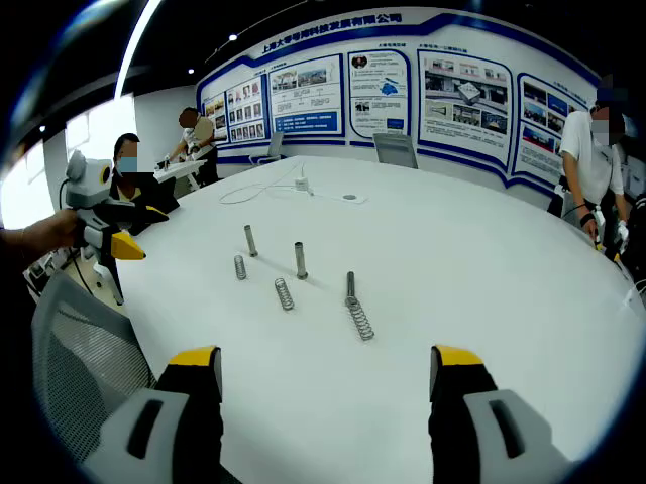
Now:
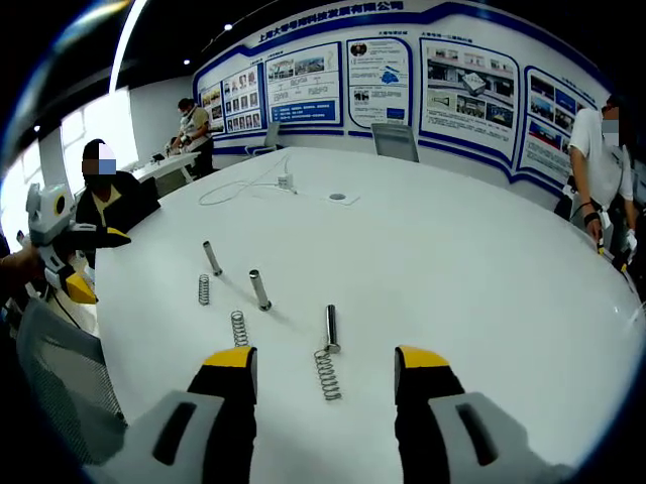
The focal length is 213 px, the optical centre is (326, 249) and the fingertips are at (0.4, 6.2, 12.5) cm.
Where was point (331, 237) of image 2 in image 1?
[349, 227]
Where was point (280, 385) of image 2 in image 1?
[320, 335]
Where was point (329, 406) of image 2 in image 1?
[364, 344]
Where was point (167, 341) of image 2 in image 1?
[208, 310]
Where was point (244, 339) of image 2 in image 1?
[290, 301]
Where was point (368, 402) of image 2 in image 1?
[397, 346]
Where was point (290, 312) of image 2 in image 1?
[326, 280]
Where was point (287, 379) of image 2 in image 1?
[328, 328]
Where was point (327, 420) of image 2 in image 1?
[364, 357]
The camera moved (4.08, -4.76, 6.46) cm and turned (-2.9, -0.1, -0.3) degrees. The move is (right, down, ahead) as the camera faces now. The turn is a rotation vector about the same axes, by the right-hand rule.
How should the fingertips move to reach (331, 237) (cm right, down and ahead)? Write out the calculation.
Same point in image 1: (349, 227)
Lens distortion: small
Corrected for the turn = (349, 227) rotated by (2.9, 0.1, 0.3) degrees = (350, 216)
Shift in y = 216 - 237 = -21 px
Pixels from centre = 216 - 249 = -33 px
Depth = (focal length × move down - pixels from centre × move ahead) / shift = (213 × (-4.76) - (-33) × 6.46) / (-21) = (-1013.88 - (-213.18)) / (-21) = -800.7 / (-21) = 38.1 cm
Right of the camera = (x - centre x) × depth / focal length = (331 - 326) × 38.1 / 213 = 0.9 cm
Down from the camera = (y - centre y) × depth / focal length = (237 - 249) × 38.1 / 213 = -2.1 cm
From the fingertips = (right, down, depth) - fingertips = (0.9, -2.1, 38.1) - (0.4, 6.2, 12.5) = (0.5, -8.3, 25.6) cm
Between the fingers? no
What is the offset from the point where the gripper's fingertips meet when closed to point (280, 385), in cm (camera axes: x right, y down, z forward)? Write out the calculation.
Same point in image 1: (320, 335)
Lens distortion: too large to triangulate
Depth ≈ 17.3 cm
Right of the camera ≈ -4.5 cm
Down from the camera ≈ 13.3 cm
From the fingertips = (right, down, depth) - fingertips = (-4.5, 13.3, 17.3) - (0.4, 6.2, 12.5) = (-4.9, 7.1, 4.8) cm
Between the fingers? no
